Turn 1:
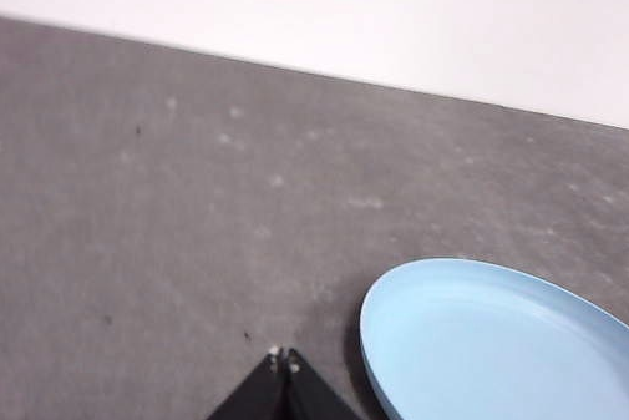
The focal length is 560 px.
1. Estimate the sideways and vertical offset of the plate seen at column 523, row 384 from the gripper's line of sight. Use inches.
right by 5.4 in and down by 4.5 in
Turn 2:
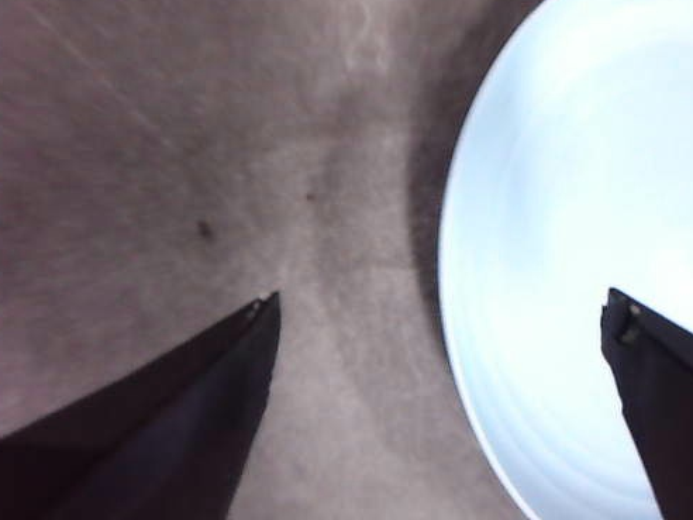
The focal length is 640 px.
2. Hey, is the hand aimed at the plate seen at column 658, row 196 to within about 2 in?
no
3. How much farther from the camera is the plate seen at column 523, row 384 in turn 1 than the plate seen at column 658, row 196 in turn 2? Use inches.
4.5 in
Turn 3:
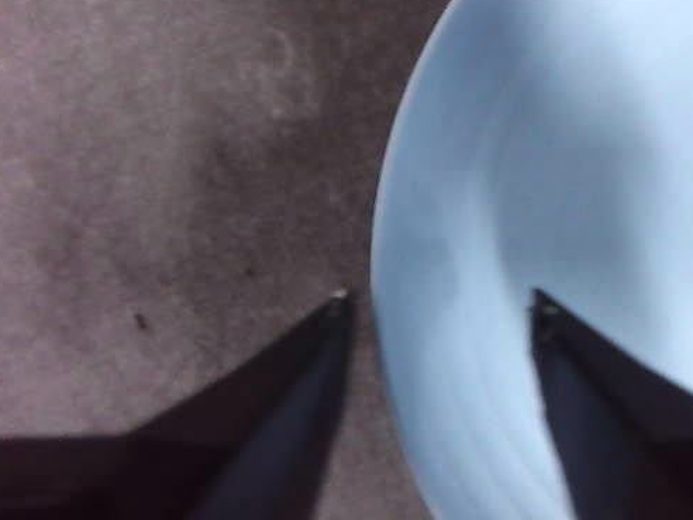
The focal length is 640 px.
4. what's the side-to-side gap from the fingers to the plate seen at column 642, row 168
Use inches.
right by 2.0 in
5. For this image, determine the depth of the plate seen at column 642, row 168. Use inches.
roughly 6.2 in
